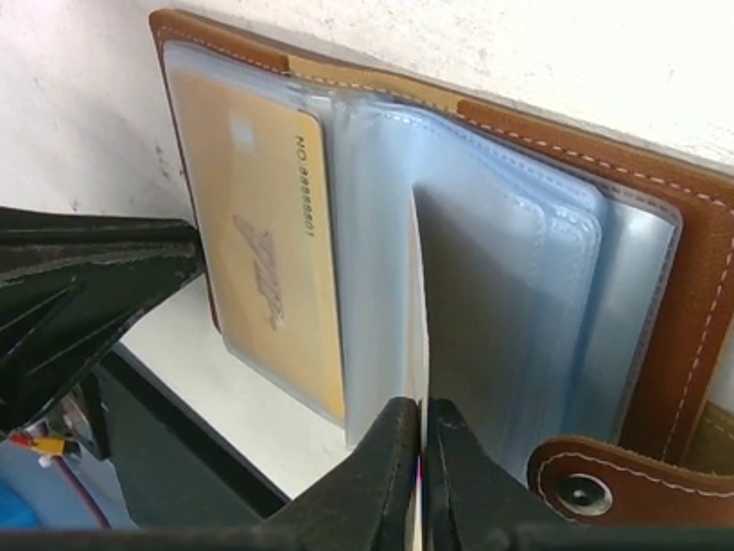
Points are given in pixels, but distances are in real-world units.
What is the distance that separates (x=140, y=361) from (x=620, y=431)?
0.263 metres

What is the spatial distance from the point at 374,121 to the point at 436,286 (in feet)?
0.117

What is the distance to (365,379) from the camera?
179 millimetres

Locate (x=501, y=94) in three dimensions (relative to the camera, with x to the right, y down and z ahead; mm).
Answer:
(24, -32, 128)

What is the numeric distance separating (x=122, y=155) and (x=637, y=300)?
190 mm

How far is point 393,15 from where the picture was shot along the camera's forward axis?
0.456ft

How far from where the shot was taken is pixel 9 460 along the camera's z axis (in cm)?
66.6

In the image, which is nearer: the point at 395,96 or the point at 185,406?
the point at 395,96

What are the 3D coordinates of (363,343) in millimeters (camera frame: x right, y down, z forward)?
(-1, 17, 173)

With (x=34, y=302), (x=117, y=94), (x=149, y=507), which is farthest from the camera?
(x=149, y=507)

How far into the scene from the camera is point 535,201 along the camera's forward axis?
122 mm

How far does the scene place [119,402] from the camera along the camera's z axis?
0.368 metres

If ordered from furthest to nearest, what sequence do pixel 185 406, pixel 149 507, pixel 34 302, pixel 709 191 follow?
pixel 149 507 > pixel 185 406 > pixel 34 302 > pixel 709 191

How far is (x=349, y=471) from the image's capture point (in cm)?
10.0

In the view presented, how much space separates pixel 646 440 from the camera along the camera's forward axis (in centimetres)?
12.7

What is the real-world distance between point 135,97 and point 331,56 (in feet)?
0.309

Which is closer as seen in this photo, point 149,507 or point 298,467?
point 298,467

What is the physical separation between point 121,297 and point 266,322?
0.048 meters

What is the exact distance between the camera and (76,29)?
0.773ft

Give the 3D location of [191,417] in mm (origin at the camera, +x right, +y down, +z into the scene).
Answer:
(-82, 67, 336)

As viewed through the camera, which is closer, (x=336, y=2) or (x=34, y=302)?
(x=336, y=2)

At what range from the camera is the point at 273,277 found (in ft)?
0.618

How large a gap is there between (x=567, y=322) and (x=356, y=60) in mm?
70
